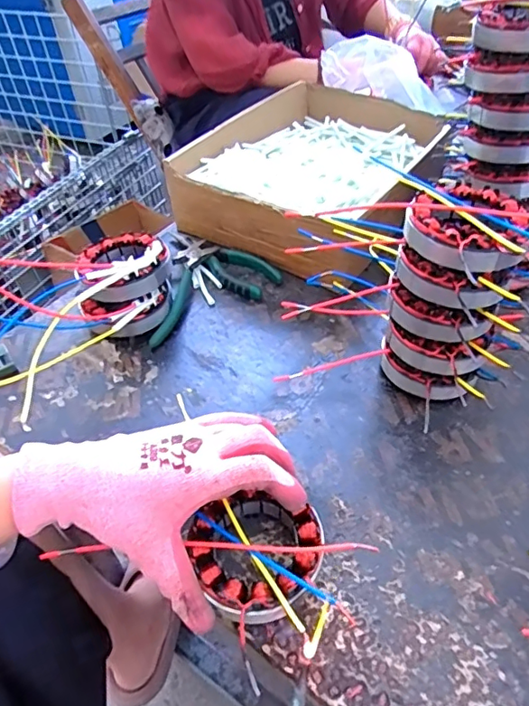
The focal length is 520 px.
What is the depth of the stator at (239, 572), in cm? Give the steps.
Opposite edges: (183, 539), (324, 539)
True span ≈ 9.1 cm
Span in the image = 324 - 183 = 141 px
Depth = focal length · true span / span in the image = 520 · 9.1 / 141 = 33.6 cm
